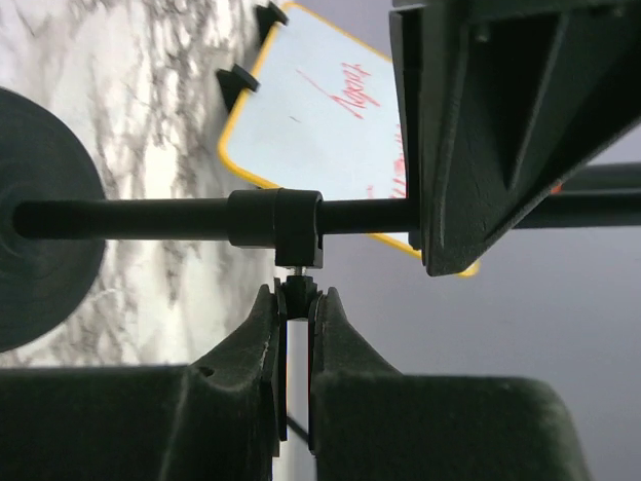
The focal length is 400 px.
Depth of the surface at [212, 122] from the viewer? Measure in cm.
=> It's roughly 38 cm from the lens.
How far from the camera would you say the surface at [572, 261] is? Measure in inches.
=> 22 in or so.
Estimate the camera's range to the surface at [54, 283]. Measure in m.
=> The depth is 0.18 m.
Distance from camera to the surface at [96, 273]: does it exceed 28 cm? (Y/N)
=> N.
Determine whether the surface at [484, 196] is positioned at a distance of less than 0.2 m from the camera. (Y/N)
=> Y.
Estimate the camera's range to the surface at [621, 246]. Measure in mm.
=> Estimated at 552 mm.
